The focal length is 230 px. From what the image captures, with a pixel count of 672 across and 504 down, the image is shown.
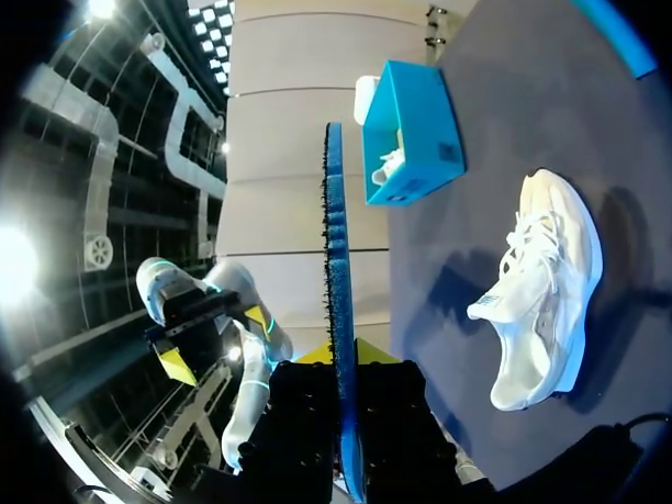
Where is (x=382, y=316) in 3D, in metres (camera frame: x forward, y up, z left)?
(2.010, -0.588, -0.419)

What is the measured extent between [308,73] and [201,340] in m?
2.10

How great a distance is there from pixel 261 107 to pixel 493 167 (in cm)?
196.6

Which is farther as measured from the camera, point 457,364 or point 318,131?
point 318,131

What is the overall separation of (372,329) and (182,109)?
6397 millimetres

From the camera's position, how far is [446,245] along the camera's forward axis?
51.2 centimetres

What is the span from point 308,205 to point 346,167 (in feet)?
1.55

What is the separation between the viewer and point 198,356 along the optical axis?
244 millimetres

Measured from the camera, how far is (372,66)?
1540 millimetres

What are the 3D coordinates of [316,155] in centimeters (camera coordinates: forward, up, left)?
(183.7, 81.7, 16.9)

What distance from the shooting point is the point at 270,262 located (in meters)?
1.72

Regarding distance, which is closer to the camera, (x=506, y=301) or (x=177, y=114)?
(x=506, y=301)

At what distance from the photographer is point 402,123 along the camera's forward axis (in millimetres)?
392

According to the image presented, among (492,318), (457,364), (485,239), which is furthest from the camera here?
(457,364)

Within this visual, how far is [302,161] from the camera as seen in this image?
184.8cm

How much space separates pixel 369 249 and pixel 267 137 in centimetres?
128.1

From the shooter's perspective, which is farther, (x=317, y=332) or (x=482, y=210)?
(x=317, y=332)

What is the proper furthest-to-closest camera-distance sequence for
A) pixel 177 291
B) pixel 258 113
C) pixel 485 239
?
1. pixel 258 113
2. pixel 485 239
3. pixel 177 291

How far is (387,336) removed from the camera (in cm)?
204.4

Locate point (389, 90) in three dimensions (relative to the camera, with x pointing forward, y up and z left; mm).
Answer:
(518, 451, -141)

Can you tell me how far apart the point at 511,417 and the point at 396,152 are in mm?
638

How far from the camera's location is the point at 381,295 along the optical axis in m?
1.91

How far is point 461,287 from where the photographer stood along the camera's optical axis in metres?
0.45
